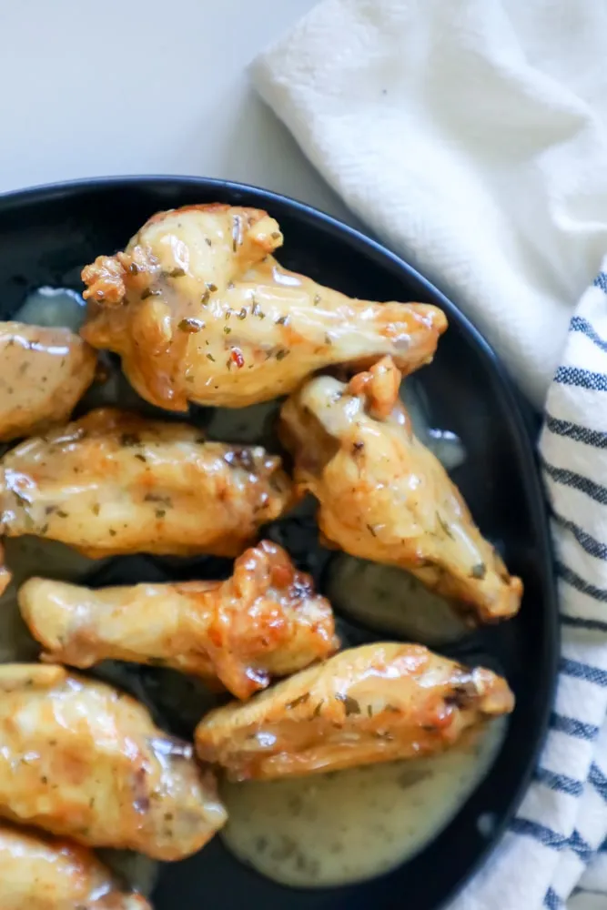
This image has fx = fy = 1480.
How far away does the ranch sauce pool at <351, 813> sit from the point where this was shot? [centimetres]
37 cm
